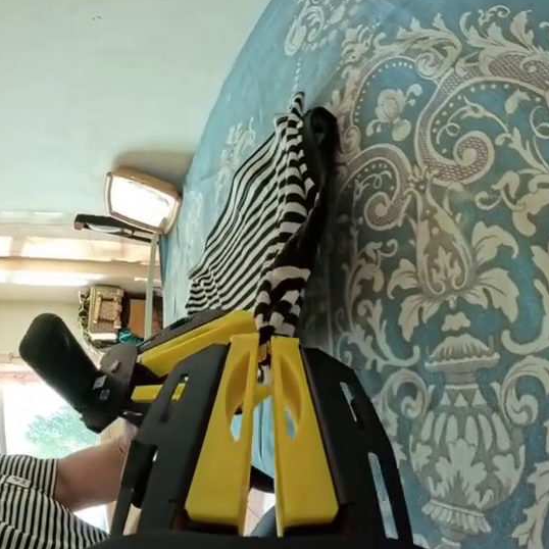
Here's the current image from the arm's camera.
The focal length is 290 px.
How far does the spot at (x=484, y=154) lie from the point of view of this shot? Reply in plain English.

14.3 cm or so.

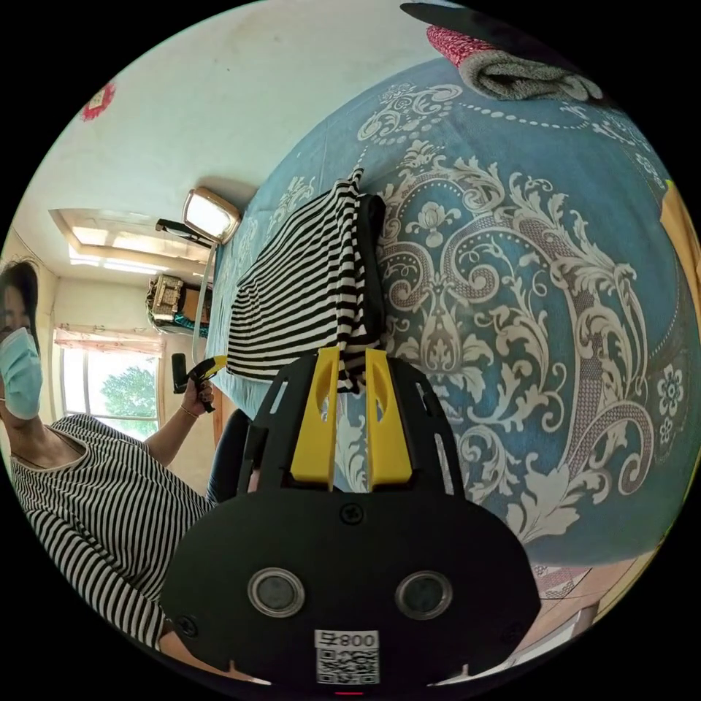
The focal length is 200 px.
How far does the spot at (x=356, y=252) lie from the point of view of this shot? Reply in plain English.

22.7 cm or so.

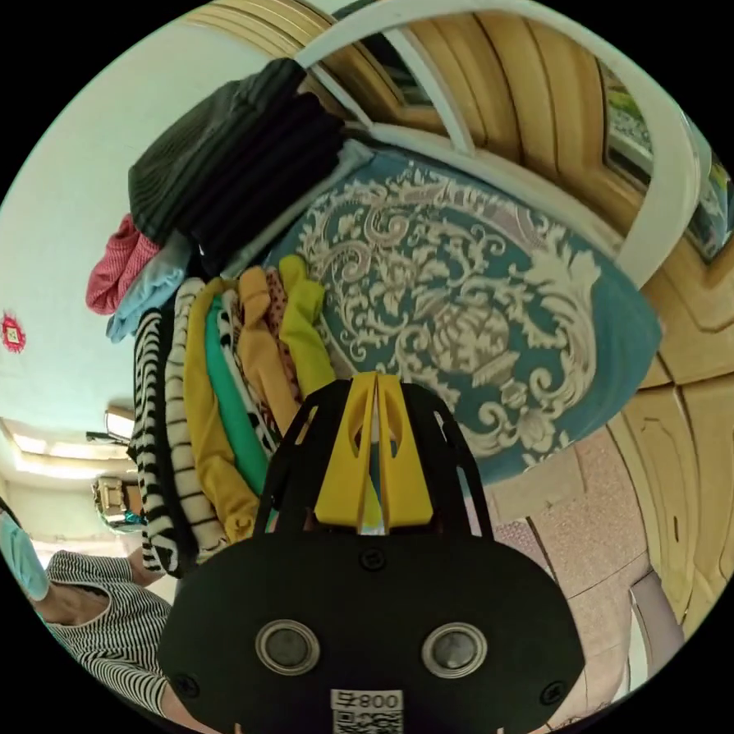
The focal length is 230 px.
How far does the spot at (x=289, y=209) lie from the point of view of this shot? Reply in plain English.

37.5 cm or so.

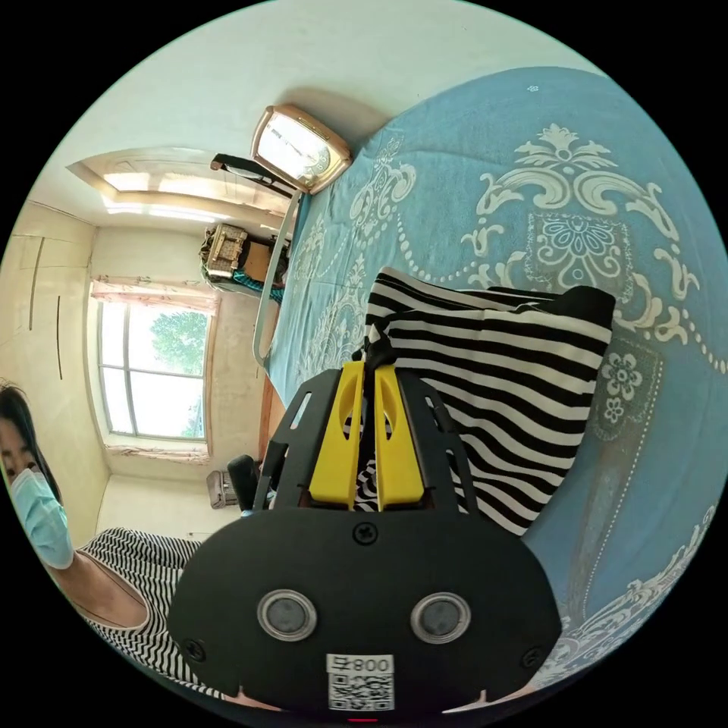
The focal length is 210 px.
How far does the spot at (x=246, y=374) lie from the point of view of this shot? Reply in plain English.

309.5 cm or so.

